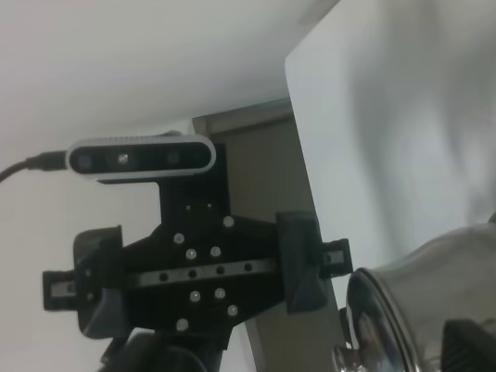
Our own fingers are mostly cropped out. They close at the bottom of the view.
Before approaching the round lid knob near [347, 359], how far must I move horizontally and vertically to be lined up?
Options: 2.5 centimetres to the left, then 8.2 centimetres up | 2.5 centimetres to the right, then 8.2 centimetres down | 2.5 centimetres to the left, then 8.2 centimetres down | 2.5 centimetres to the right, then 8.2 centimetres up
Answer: 2.5 centimetres to the right, then 8.2 centimetres down
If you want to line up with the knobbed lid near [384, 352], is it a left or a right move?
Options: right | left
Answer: right
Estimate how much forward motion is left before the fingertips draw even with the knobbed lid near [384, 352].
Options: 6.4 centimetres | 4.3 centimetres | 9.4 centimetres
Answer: 9.4 centimetres
